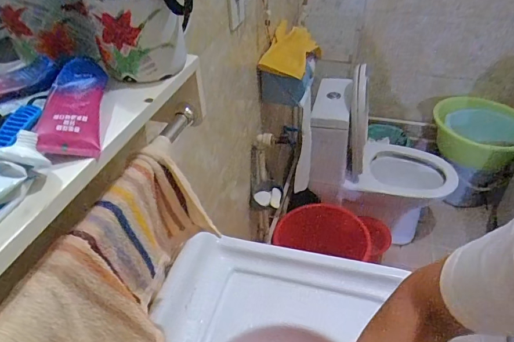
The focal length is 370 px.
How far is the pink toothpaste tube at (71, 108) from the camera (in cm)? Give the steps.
Edge pixels: (75, 57), (75, 156)
Real span ≈ 9.1 cm
Span in pixels = 156 - 57 = 99 px
Depth = focal length × real span / span in pixels = 370 × 9.1 / 99 = 34.0 cm
